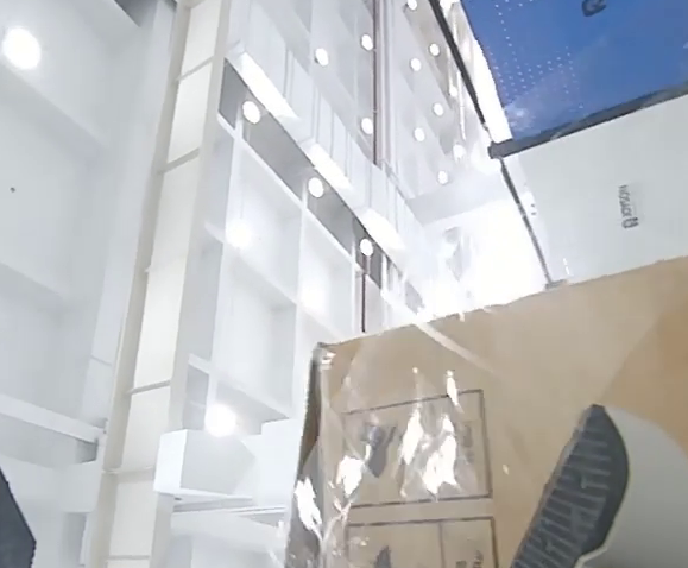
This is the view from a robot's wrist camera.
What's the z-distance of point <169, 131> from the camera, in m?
Roughly 4.661 metres from the viewpoint.
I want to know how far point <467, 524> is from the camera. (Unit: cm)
Somewhere near 14.8 centimetres.
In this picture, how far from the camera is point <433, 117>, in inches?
About 264.6 inches from the camera.
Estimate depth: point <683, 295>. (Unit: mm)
It's roughly 147 millimetres from the lens.
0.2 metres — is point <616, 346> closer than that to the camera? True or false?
True
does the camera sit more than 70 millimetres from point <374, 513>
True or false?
True
